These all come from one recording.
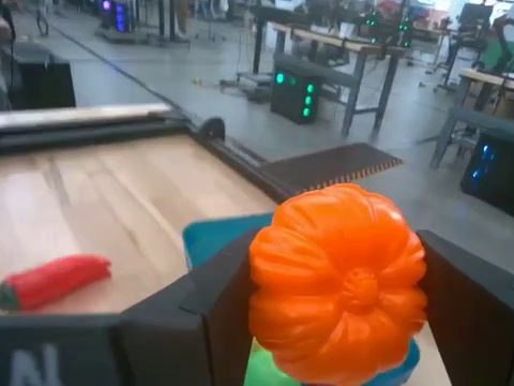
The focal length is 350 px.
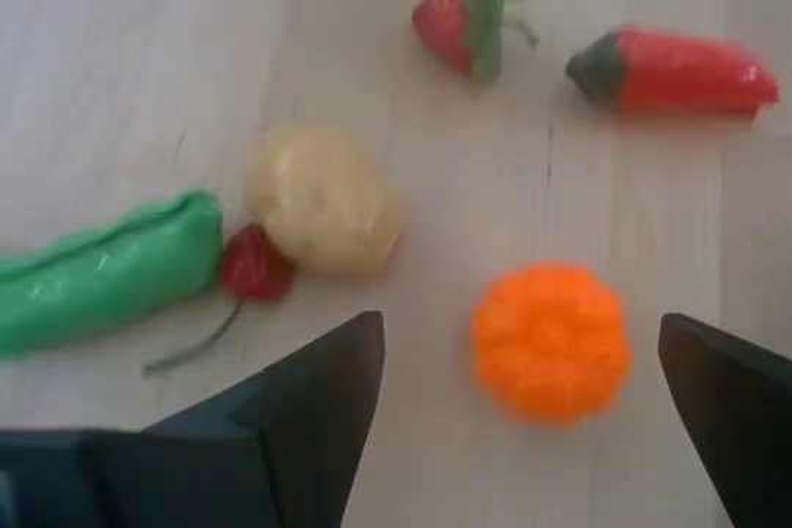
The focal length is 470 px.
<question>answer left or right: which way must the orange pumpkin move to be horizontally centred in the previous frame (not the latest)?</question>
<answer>left</answer>
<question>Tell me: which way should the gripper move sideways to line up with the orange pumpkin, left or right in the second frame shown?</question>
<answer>right</answer>
